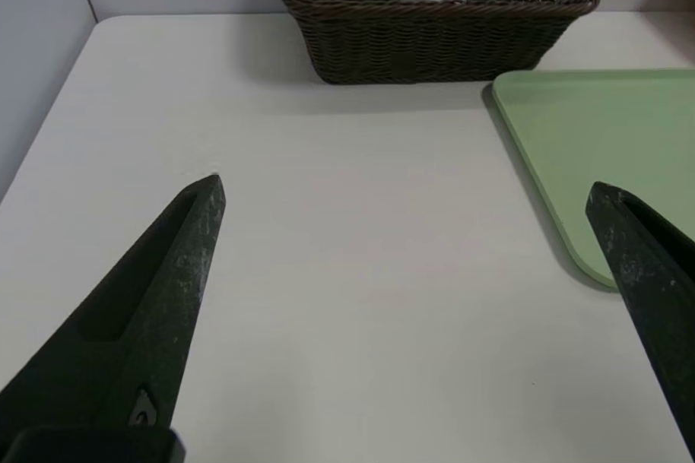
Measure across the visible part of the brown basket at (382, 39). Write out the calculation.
Physical size ≈ 27.1 cm
Edges: (287, 7), (595, 7)
Size in pixels = 595 - 287 = 308 px
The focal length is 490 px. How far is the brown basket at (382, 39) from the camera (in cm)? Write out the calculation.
Distance from the camera = focal length × physical size / size in pixels = 490 × 27.1 / 308 = 43.1 cm
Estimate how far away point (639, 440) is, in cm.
27.5
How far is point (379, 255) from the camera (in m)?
0.357
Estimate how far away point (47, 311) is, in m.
0.315
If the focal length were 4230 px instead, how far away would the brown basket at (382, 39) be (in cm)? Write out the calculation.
Distance from the camera = focal length × physical size / size in pixels = 4230 × 27.1 / 308 = 372.2 cm
